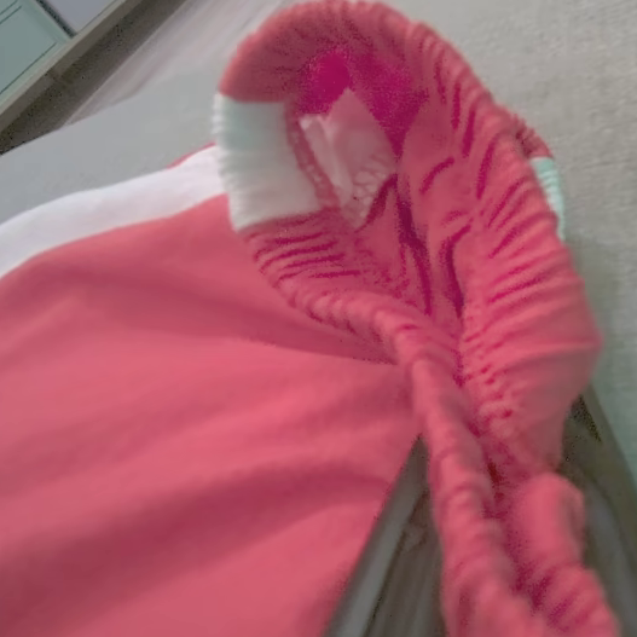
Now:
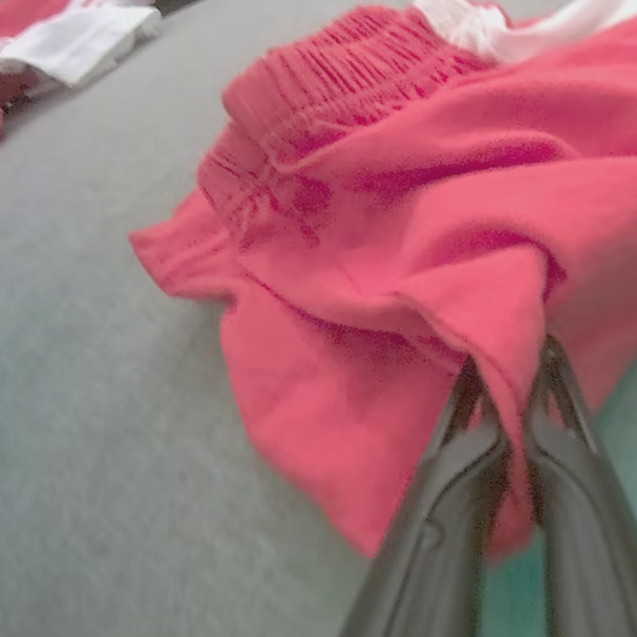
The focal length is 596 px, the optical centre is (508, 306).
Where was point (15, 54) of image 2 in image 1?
out of view
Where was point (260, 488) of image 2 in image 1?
out of view
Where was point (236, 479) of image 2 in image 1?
out of view
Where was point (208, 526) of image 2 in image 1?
out of view
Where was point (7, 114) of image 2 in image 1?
out of view
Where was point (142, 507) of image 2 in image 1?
out of view
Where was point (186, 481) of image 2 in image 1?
out of view
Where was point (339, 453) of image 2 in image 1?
out of view
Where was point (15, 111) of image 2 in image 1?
out of view
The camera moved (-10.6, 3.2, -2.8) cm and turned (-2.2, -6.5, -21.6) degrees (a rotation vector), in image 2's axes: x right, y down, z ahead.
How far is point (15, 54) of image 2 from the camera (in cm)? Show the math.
Match in image 1: out of view, so can't triangulate
Depth by eye ≈ 34.6 cm
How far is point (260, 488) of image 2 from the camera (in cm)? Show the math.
Match in image 1: out of view, so can't triangulate
Depth by eye ≈ 14.0 cm
